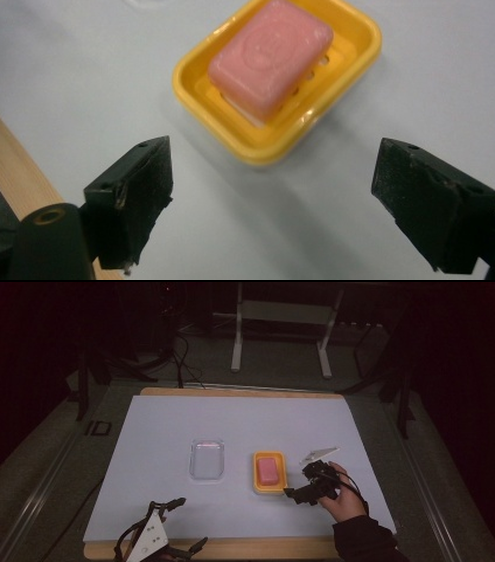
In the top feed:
Q1. Tell me the distance between the yellow soap dish at (259, 147) and the point at (344, 180). Give it in cm. Leave out the unit.
A1. 6.9

Q2. How far off is the yellow soap dish at (259, 147) from whoever took this picture? Give it in cm. Leave out the unit.
A2. 15.4

Q3. Along the viewing direction, how far away is the point at (265, 193)? Give it in cm. Leave out the unit.
A3. 17.9

Q4. Can you measure the point at (490, 148) to the point at (318, 59)? Give it in cm. Leave out the unit.
A4. 13.6

Q5. How far is the point at (344, 180) from me, looking through this camera? Give it in cm. Leave out the unit.
A5. 17.8

Q6. Along the viewing direction, how far away is the point at (219, 236)? Give it in cm. Leave out the unit.
A6. 17.2

Q7. Identify whichever of the point at (44, 203) and the point at (318, 59) lies farther from the camera.
A7. point at (44, 203)

Q8. Depth to the point at (490, 148), please. Give it in cm. Leave out the unit.
A8. 17.9

